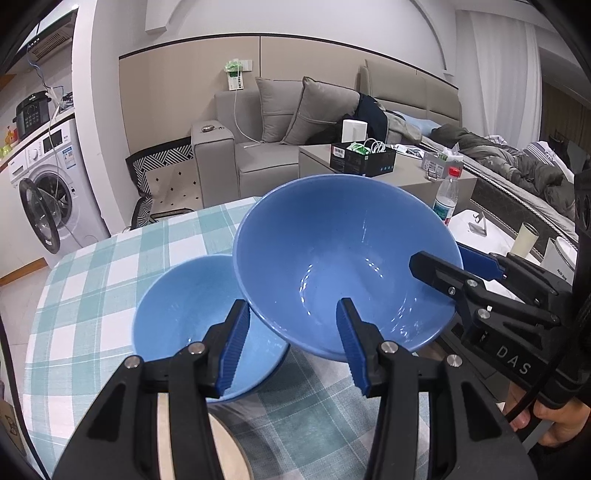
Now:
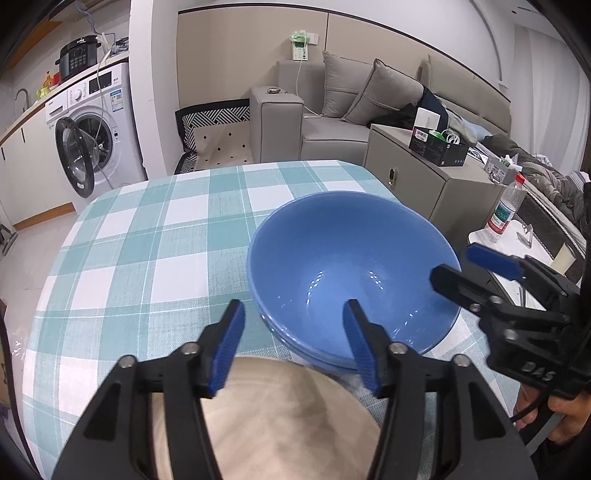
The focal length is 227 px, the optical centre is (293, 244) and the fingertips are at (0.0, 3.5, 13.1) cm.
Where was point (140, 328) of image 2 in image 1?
[95, 370]
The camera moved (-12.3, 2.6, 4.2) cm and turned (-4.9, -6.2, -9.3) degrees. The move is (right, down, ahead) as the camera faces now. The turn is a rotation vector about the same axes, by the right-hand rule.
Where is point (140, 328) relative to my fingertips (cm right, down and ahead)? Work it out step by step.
Same point in image 1: (95, 370)
Lens distortion: too large to triangulate
Estimated depth ≈ 20.0 cm
Right of the camera ≈ -17.2 cm
Down from the camera ≈ 9.4 cm
From the fingertips = (right, down, depth) - fingertips = (-17.2, 9.4, 20.0) - (0.0, 3.5, 13.1) = (-17.2, 5.9, 6.9) cm
Between the fingers? no
